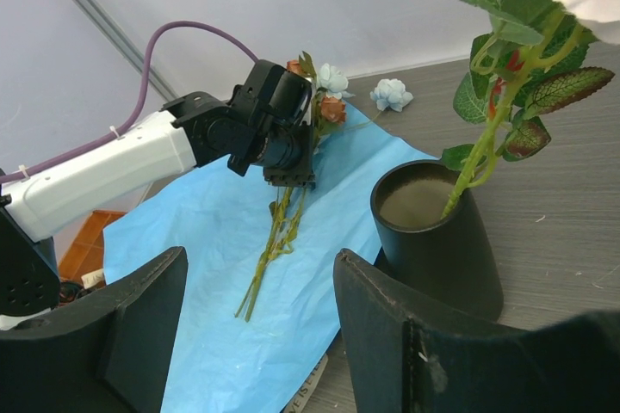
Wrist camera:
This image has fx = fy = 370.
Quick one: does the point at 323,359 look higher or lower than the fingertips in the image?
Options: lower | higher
lower

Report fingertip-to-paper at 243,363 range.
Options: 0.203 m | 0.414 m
0.414 m

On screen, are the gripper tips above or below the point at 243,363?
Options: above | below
above

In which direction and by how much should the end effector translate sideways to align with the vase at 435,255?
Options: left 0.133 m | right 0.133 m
right 0.133 m

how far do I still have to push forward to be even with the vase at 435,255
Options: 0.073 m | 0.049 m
0.073 m

